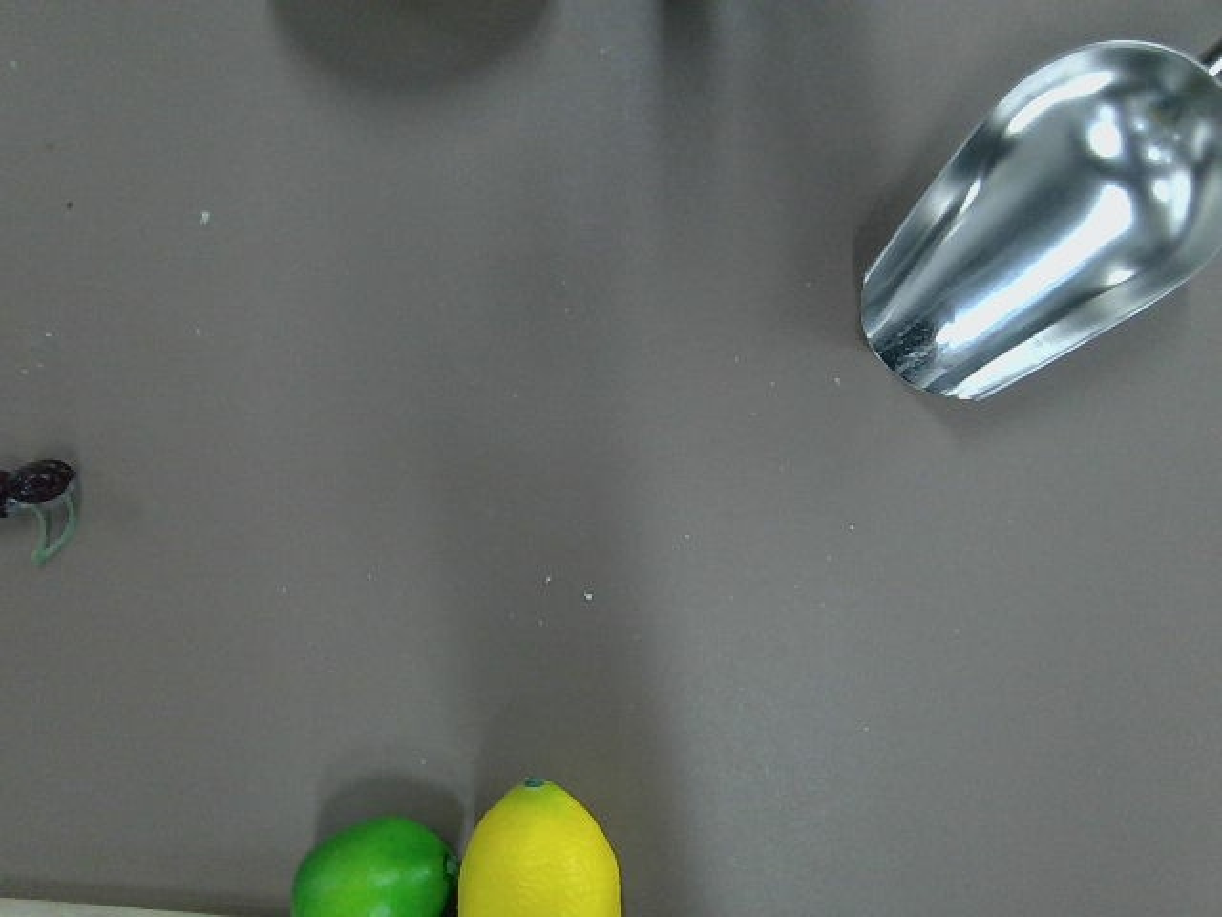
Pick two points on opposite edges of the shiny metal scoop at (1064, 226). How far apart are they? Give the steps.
Physical size: about 9.5 cm
Opposite edges: (994, 109), (1120, 319)
Size in pixels = sqrt((1120 - 994)^2 + (319 - 109)^2) = 245 px
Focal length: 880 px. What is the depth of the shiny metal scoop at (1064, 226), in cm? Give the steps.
Depth = focal length * physical size / size in pixels = 880 * 9.5 / 245 = 34.1 cm
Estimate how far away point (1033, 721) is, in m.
0.371
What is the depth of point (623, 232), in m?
0.384
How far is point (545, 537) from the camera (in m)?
0.392
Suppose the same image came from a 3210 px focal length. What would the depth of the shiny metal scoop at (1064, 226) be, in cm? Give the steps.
Depth = focal length * physical size / size in pixels = 3210 * 9.5 / 245 = 124.5 cm
